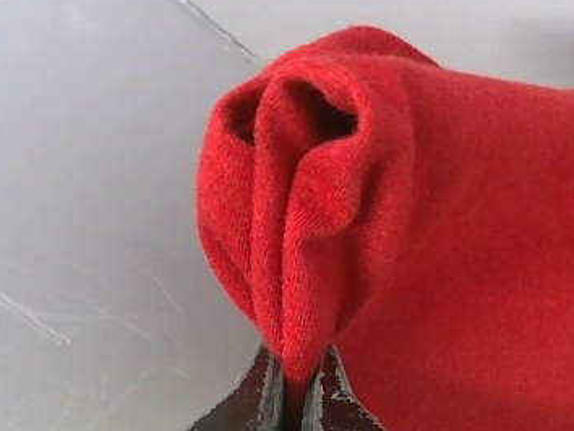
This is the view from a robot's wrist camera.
Give me the range from the camera to point (461, 174). Report lengths in centimetres. No need to be exact. Write numbers in words. -> fifteen centimetres
How far into the scene is point (443, 243), counting from the camera, in centimetres? No need to be exact. Write numbers in words. -> sixteen centimetres
which one is more distant point (529, 224) or point (231, 235) -> point (529, 224)
